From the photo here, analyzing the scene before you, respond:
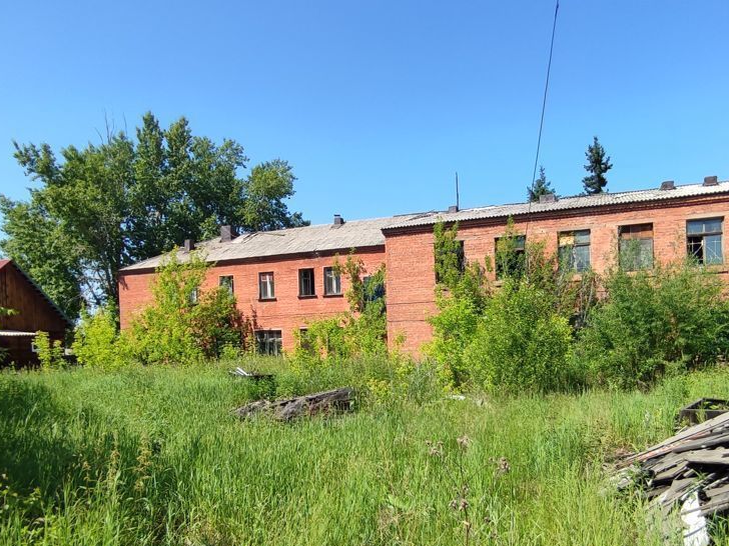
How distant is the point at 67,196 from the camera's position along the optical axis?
143 feet

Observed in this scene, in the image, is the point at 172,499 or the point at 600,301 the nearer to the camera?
the point at 172,499

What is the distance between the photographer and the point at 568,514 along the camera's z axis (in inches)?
146

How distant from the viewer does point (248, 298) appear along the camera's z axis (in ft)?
112

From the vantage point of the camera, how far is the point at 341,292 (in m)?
30.8

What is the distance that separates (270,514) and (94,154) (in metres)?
49.0

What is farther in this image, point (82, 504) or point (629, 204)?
point (629, 204)

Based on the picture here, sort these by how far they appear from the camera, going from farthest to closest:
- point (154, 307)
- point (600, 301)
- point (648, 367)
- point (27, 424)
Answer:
point (154, 307), point (600, 301), point (648, 367), point (27, 424)

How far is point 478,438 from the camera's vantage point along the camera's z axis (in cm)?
592

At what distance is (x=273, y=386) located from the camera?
46.8 ft

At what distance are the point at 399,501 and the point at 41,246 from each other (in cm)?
4853

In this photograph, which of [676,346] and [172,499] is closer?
[172,499]

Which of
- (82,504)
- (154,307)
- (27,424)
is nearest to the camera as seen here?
(82,504)

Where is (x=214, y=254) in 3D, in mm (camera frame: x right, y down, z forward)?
(-9833, -1027, 36873)

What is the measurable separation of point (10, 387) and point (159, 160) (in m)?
45.2

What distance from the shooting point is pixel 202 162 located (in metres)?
53.1

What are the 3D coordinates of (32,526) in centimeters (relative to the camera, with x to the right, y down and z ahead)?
(-222, 173, 364)

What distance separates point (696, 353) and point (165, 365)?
2012cm

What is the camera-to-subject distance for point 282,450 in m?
5.60

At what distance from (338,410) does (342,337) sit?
667 inches

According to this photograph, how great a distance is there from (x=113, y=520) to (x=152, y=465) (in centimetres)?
113

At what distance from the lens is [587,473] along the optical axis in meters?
4.65

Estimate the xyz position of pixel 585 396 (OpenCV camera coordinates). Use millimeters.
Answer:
(4392, 2470, 10033)
